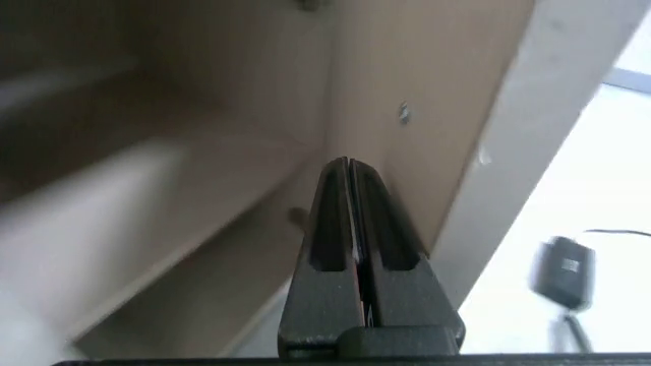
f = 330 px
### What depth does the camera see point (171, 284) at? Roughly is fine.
24 in

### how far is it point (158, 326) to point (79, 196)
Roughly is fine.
10 in

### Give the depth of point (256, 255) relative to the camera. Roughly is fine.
27 in

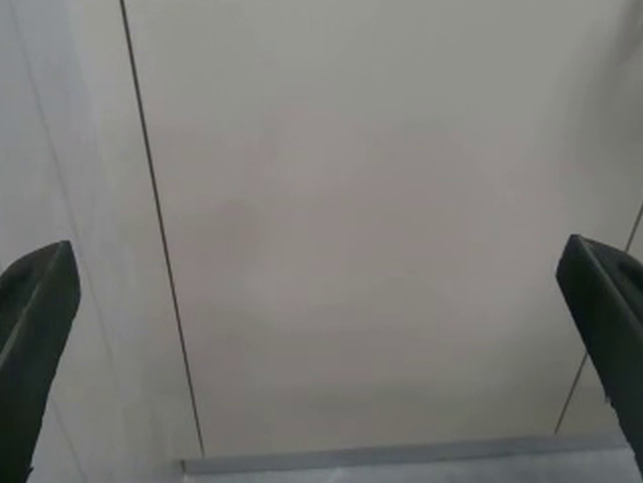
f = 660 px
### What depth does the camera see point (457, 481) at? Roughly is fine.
31 in

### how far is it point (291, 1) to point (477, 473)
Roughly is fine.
24 in

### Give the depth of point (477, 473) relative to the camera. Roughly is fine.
31 in

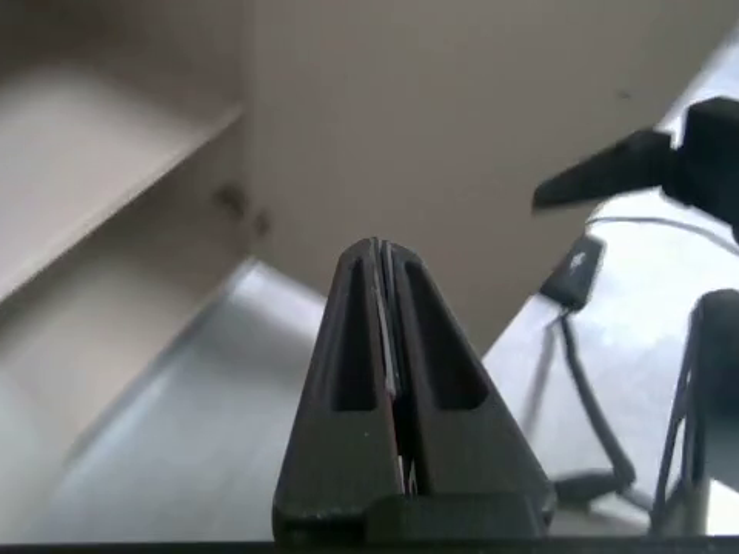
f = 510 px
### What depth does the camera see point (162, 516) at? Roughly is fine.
26 in

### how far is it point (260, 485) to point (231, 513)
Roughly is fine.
2 in

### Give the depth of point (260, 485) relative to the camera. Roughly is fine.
28 in

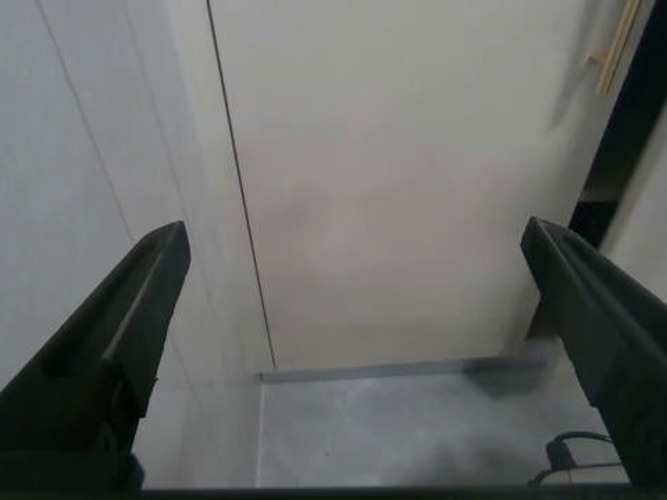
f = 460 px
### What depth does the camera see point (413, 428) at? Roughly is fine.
29 in

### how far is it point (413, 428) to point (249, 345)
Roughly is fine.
12 in

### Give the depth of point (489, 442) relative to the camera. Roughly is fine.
28 in

